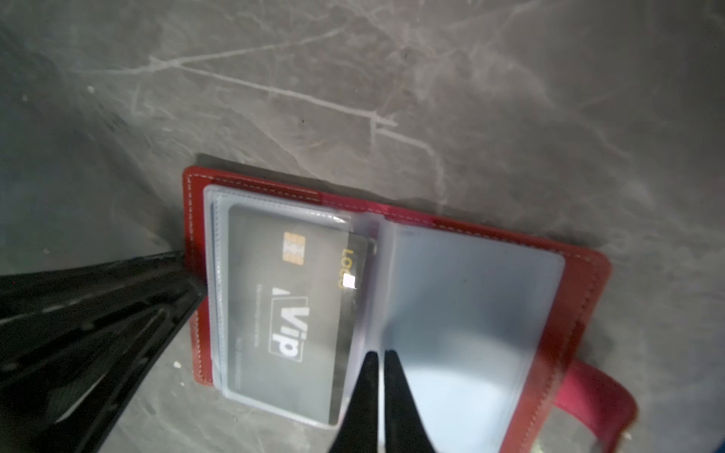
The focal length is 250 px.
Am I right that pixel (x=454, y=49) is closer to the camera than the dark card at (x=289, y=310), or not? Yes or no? yes
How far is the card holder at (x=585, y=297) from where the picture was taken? It's roughly 9 centimeters from the lens.
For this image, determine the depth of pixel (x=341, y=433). Around 6 centimeters.
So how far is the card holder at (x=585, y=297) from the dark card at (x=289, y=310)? Straight line: 11 centimeters.
